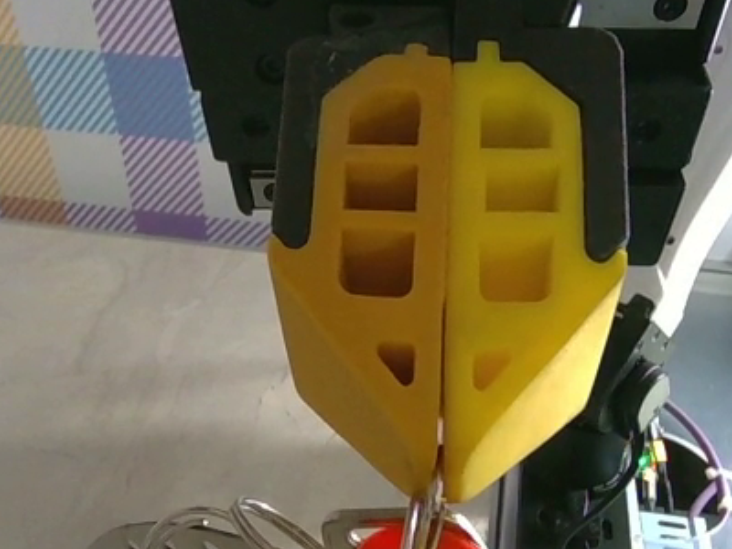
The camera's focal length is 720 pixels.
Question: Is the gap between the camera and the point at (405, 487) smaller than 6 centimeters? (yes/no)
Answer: no

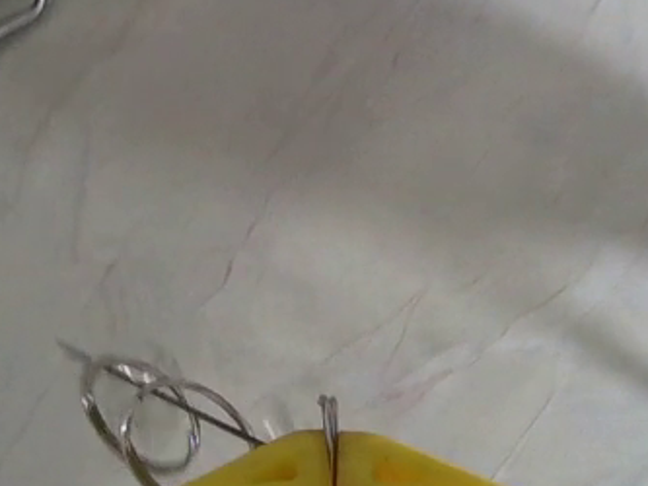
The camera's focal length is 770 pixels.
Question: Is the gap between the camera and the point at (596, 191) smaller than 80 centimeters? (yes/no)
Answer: yes

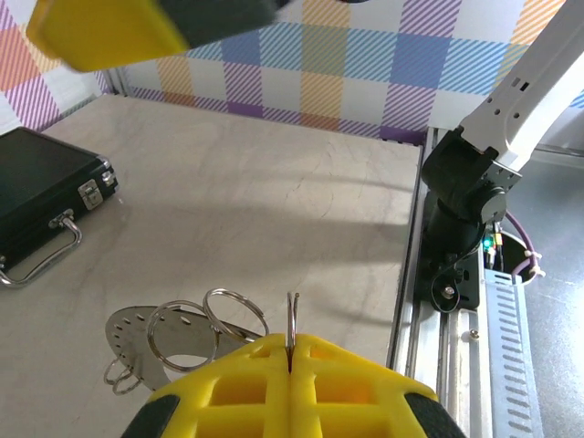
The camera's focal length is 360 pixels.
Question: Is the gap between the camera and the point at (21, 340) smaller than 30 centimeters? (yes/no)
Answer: no

